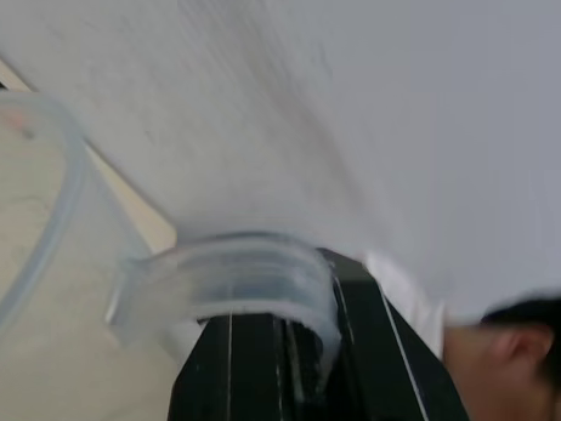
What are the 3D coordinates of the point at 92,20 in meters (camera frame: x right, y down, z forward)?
(-0.214, -0.217, 0.534)

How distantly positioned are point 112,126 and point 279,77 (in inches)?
8.91

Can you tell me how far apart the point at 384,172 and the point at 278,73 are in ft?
0.734

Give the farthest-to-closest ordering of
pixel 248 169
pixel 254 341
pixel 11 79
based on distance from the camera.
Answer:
1. pixel 248 169
2. pixel 11 79
3. pixel 254 341

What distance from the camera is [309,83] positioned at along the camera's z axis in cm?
59.1

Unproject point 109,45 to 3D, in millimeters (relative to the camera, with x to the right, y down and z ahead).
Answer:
(-201, -195, 555)

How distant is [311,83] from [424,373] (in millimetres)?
557

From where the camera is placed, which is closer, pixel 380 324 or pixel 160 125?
pixel 380 324

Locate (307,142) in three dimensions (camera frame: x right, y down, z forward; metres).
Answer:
(0.037, -0.093, 0.662)

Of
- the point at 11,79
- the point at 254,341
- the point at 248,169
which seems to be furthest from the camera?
the point at 248,169

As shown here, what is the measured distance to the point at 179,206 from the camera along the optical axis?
719 millimetres

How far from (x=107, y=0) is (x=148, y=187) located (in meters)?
0.256

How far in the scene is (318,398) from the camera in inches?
2.46

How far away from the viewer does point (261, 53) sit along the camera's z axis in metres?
0.564

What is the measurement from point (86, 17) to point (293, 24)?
9.19 inches

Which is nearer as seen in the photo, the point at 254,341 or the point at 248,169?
the point at 254,341

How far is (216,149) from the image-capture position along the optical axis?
0.669 m

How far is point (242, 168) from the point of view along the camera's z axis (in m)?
0.697

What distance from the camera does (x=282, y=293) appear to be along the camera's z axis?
0.069 meters

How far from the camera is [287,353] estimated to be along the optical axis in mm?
65

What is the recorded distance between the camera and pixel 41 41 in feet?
1.750

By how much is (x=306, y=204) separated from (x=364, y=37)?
0.281m

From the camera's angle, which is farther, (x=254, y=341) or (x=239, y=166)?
(x=239, y=166)
